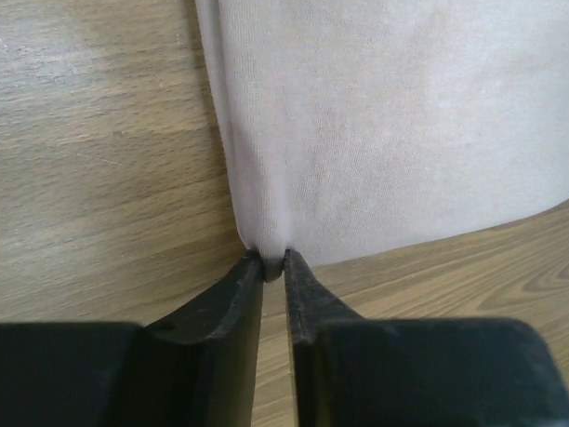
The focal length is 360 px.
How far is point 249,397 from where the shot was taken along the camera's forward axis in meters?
0.107

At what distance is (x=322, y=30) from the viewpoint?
0.126 metres

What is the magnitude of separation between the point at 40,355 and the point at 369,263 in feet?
0.526

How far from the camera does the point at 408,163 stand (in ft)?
0.524

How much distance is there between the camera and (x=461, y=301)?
0.214 m

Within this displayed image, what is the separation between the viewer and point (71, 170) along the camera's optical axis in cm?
12.1

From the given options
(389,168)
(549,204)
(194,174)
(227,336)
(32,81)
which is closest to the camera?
(227,336)

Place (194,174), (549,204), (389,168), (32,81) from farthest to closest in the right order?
(549,204), (389,168), (194,174), (32,81)

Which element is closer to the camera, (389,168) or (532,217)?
(389,168)

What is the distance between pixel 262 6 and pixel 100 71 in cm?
5.5

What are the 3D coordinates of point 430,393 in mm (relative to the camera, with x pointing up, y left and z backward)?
(-15, -12, -30)

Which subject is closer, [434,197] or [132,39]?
[132,39]

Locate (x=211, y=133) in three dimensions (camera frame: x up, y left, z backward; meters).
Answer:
(0.029, 0.026, -0.131)

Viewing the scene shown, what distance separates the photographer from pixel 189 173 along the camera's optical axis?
134mm

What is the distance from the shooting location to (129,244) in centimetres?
13.7

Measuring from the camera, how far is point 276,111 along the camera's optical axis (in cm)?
13.3

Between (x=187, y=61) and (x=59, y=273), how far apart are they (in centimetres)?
8.9

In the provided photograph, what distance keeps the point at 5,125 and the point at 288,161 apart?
0.092 m

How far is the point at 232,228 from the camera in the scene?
0.148 meters

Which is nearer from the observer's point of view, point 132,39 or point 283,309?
point 132,39

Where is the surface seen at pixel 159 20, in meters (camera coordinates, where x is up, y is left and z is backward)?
(0.060, 0.039, -0.113)

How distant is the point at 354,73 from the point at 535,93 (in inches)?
3.76

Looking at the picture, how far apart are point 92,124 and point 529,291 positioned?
0.262 metres
